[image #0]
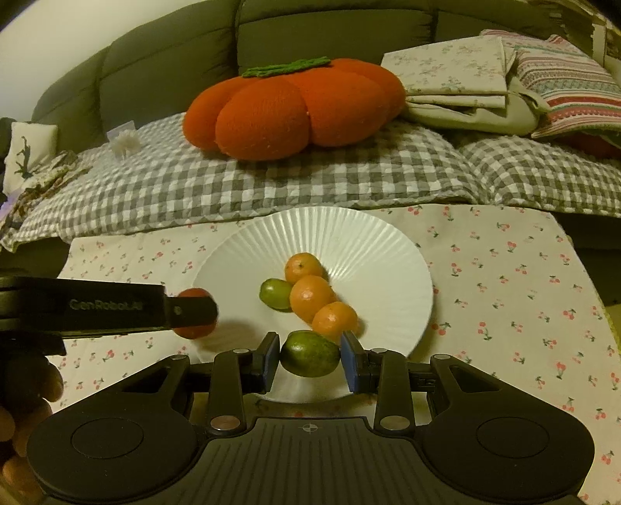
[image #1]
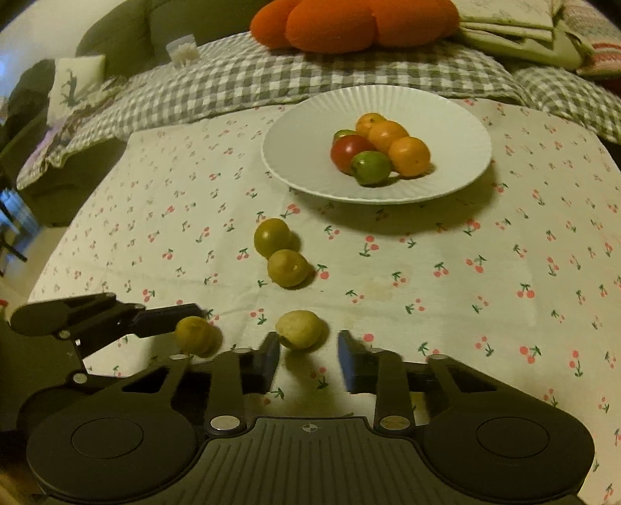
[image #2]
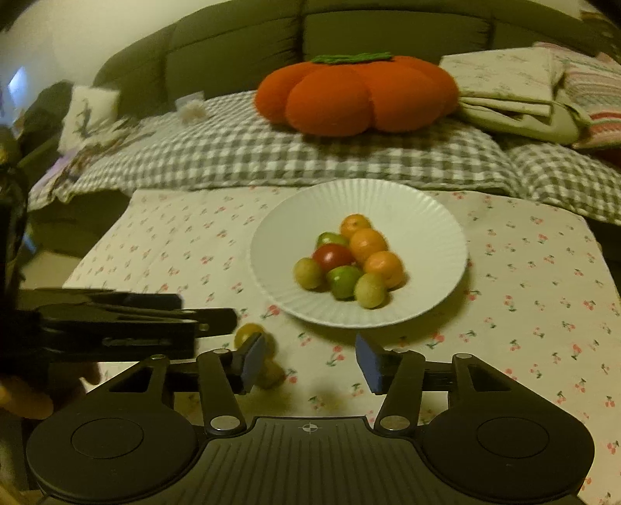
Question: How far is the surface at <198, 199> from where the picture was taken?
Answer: 450 millimetres.

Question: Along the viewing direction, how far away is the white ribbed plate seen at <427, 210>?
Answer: 294 millimetres.

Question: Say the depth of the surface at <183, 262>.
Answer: 347 millimetres.

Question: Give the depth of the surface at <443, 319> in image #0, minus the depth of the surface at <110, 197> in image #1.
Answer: -114 millimetres.

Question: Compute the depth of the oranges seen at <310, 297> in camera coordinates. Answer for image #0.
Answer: 232 millimetres.

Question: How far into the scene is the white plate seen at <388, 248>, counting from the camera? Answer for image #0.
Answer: 268 millimetres.

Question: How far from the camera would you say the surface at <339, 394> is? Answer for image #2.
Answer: 208 millimetres.

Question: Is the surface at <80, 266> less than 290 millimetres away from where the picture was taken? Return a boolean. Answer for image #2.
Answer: False

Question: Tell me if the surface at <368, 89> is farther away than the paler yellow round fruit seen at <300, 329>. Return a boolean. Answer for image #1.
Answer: True

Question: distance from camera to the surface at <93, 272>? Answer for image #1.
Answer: 267 millimetres.

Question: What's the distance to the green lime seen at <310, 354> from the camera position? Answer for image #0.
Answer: 125 millimetres.

